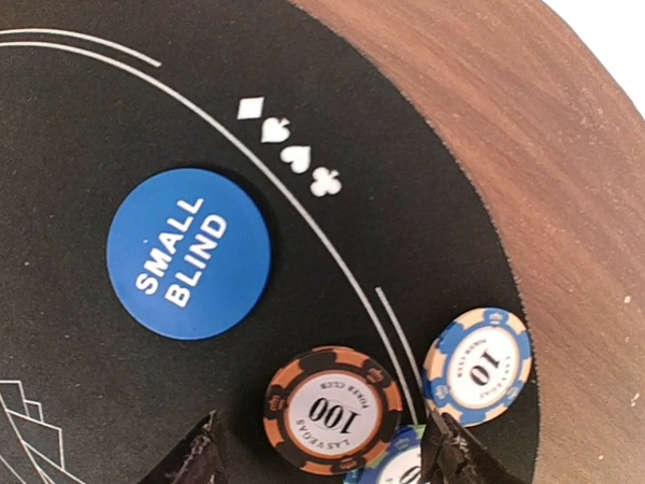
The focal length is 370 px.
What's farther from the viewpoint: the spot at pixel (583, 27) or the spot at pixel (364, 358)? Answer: The spot at pixel (583, 27).
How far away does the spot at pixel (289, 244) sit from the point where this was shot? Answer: Around 10.5 centimeters.
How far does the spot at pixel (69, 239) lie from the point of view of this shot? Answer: Around 9.5 centimeters.
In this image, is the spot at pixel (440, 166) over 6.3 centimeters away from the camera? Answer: Yes.
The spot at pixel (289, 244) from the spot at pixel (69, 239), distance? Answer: Around 7.0 centimeters.
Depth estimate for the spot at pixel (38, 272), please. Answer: Around 9.2 centimeters.
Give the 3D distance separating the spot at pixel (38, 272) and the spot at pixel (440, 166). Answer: Around 13.6 centimeters.
